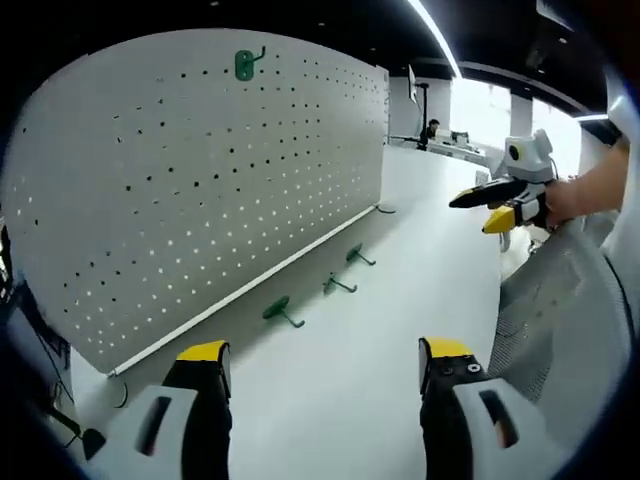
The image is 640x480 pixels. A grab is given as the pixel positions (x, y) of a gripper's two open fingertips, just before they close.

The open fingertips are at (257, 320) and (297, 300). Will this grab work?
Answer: Yes

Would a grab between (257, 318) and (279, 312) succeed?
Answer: No

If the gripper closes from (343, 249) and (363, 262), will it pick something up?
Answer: Yes

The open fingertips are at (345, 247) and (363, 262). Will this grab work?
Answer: Yes

